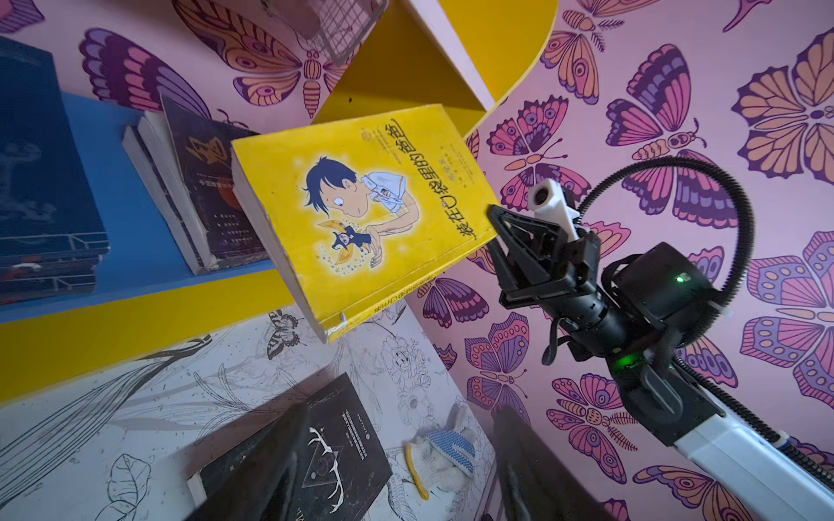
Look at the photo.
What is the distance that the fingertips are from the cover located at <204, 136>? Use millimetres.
The gap is 319 mm.
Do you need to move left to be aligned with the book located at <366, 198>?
Yes.
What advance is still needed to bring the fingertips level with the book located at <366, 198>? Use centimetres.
14.9 cm more.
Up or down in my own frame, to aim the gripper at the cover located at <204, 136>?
Shift up.
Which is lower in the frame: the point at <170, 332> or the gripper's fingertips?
The gripper's fingertips are lower in the frame.
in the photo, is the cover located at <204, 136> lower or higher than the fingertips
The cover located at <204, 136> is higher in the photo.
